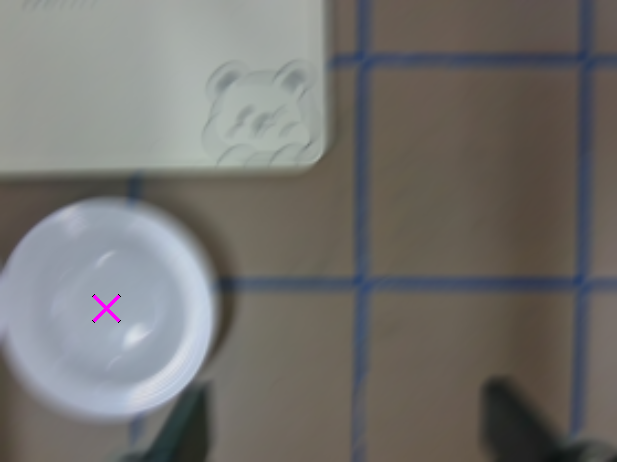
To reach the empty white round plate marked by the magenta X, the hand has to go left.
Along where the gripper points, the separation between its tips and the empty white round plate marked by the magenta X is 0.319 m.
